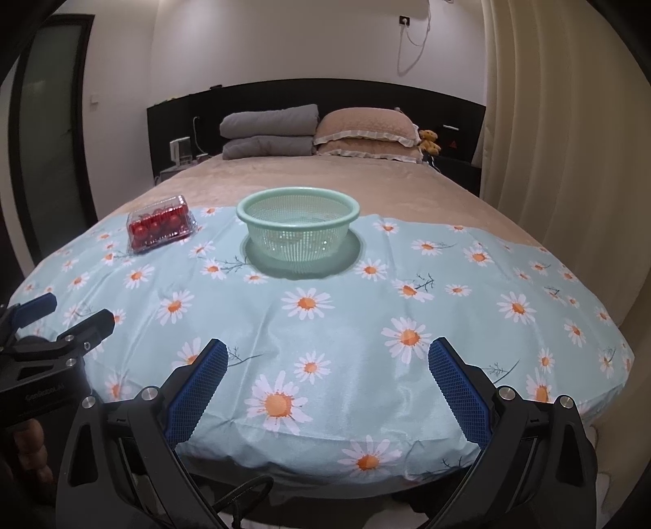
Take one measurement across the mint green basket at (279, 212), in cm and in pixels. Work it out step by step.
Actual span: about 16.5 cm
Opposite edges: (240, 219), (347, 230)
Span in the image = sqrt((347 - 240)^2 + (230 - 219)^2) = 108 px
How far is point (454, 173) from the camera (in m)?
1.55
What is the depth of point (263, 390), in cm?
22.4
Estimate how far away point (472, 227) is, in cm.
55.6
